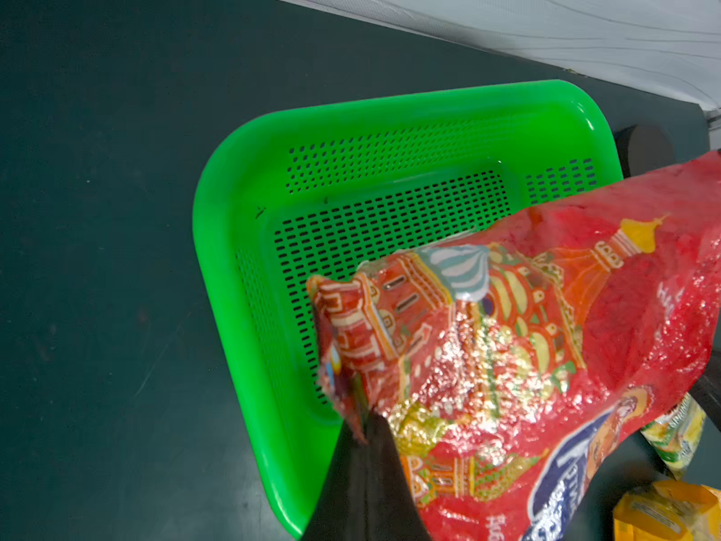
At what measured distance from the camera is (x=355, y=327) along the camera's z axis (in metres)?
0.09

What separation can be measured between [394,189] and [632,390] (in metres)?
0.24

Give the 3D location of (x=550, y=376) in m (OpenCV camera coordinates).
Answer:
(0.067, 0.035, 0.106)

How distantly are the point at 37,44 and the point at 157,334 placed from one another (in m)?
0.22

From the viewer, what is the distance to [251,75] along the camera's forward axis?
27.1 cm

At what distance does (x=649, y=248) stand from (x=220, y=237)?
206 mm

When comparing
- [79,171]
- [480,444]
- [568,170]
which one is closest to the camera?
[480,444]

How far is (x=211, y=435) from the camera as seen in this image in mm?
255

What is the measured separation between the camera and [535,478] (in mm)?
108

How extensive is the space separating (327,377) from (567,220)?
12.4 cm

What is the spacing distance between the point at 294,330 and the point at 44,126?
0.23 m

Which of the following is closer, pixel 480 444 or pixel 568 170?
pixel 480 444

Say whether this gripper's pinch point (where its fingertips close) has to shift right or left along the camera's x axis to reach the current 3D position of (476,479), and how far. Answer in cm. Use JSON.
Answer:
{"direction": "right", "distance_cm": 3.6}

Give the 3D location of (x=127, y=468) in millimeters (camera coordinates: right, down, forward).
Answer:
(-177, 140, 237)

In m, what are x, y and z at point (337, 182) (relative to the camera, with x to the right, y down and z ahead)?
(-0.020, -0.074, 0.272)

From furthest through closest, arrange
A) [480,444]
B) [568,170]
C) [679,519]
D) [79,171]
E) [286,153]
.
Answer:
[679,519]
[568,170]
[79,171]
[286,153]
[480,444]

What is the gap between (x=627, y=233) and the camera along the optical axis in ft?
0.43

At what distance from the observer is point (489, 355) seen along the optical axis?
0.337ft

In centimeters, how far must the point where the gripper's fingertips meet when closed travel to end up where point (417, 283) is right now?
5.0

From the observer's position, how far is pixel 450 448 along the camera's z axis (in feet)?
0.31

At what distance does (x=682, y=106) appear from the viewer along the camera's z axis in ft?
1.64

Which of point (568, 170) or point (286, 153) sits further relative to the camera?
point (568, 170)

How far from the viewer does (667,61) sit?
408mm

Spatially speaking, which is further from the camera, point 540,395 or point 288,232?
point 288,232

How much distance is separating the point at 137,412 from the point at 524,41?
0.53 metres

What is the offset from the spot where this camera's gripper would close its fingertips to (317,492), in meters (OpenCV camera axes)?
(-0.031, 0.088, 0.107)

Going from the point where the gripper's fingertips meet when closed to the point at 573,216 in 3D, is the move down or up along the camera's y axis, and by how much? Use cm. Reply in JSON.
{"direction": "up", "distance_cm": 7.2}
